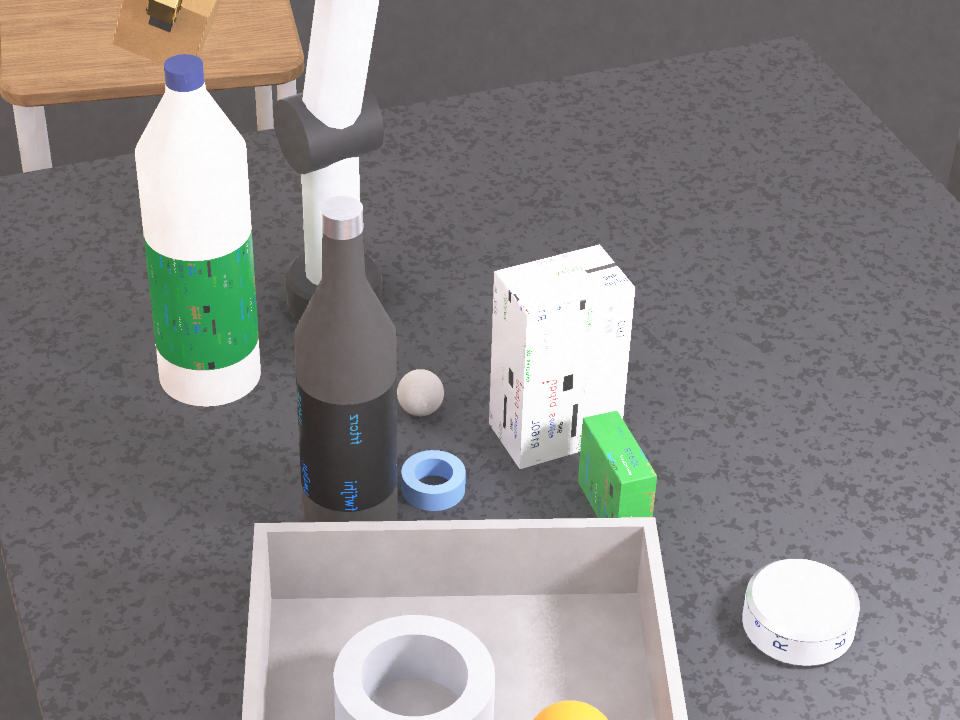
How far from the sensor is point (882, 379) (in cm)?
170.3

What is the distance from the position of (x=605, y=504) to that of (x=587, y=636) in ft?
0.402

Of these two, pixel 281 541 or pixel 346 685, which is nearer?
pixel 346 685

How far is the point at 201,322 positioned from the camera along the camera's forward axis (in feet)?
5.239

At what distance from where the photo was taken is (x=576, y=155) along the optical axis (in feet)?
6.449

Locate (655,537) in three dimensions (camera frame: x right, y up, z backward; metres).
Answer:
(0.131, -0.132, -1.439)

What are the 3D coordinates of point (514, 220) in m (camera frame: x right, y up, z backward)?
(0.033, 0.135, -1.876)

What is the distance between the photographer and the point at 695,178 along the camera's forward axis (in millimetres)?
1939

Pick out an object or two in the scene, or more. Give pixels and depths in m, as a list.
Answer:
- box (557, 351): 1.537 m

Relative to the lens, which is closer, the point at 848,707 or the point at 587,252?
the point at 848,707

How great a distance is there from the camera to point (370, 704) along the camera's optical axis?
4.398 feet

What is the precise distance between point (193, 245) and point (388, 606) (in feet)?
1.080

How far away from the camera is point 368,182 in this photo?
75.60 inches

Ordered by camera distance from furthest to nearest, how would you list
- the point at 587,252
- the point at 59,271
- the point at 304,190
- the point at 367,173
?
the point at 367,173 > the point at 59,271 > the point at 304,190 > the point at 587,252

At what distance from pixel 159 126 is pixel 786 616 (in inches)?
23.97

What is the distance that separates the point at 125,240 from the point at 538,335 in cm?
50.7

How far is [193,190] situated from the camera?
1513mm

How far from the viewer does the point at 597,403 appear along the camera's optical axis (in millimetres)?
1593
